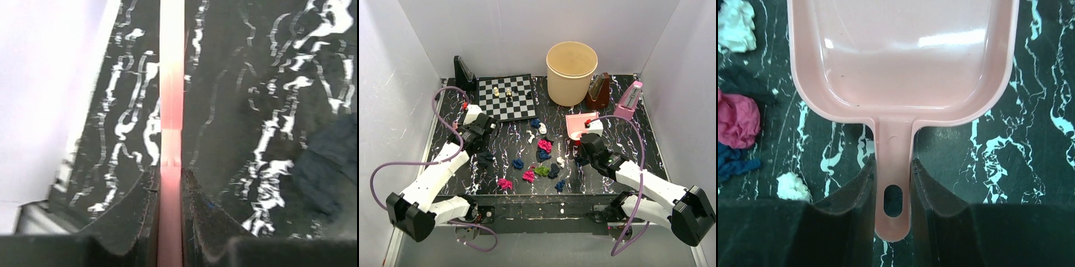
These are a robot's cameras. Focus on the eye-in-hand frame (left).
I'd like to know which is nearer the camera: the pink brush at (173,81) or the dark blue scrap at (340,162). The pink brush
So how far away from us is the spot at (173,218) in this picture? Roughly 11.1 cm
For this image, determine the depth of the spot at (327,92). Roughly 29.7 cm
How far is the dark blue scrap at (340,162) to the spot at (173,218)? Roughly 22.5 cm
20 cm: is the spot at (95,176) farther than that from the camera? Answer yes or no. Yes
